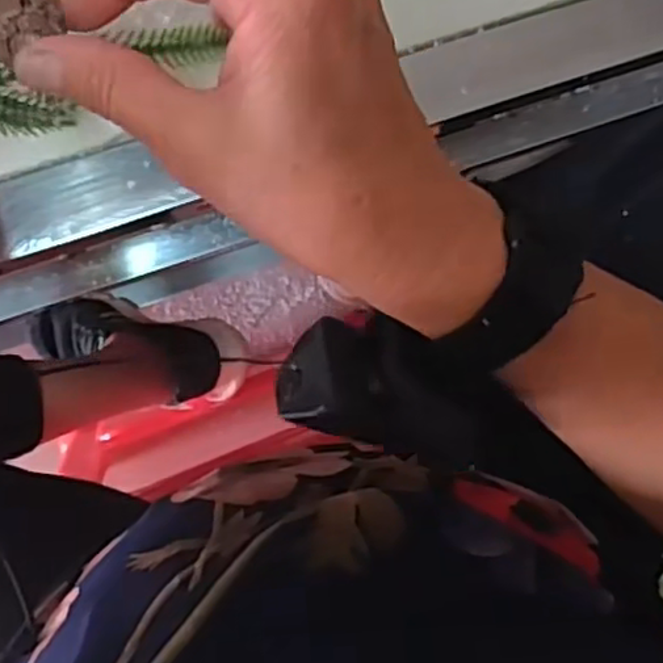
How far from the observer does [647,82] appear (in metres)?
0.530

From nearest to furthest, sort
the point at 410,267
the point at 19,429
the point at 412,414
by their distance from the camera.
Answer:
the point at 410,267 → the point at 412,414 → the point at 19,429

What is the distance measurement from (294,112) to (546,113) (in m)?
0.377

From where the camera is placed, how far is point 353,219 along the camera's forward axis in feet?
0.670

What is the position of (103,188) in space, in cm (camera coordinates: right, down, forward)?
(-8.5, -5.3, 29.2)

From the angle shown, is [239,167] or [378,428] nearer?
[239,167]

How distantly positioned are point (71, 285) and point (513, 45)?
31.5cm

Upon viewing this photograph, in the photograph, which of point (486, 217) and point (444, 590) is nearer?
point (486, 217)

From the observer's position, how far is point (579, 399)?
10.02 inches

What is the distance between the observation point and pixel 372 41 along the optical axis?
20.2 cm

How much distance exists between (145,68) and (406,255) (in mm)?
85

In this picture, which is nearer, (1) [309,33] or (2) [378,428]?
(1) [309,33]

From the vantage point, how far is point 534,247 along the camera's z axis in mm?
541

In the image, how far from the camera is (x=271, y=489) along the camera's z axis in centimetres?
37.6

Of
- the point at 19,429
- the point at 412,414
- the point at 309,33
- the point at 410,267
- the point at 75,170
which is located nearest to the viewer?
the point at 309,33

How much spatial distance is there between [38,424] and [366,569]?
17.59 inches

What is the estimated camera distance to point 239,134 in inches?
7.95

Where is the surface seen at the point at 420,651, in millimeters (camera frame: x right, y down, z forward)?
(30, 108, 285)

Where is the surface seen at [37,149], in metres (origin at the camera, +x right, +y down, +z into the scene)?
(-0.108, -0.067, 0.288)

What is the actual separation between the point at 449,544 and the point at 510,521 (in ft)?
0.112

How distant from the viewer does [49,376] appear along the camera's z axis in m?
0.683

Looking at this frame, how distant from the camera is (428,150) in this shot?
223 millimetres

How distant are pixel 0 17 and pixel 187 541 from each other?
0.226 metres
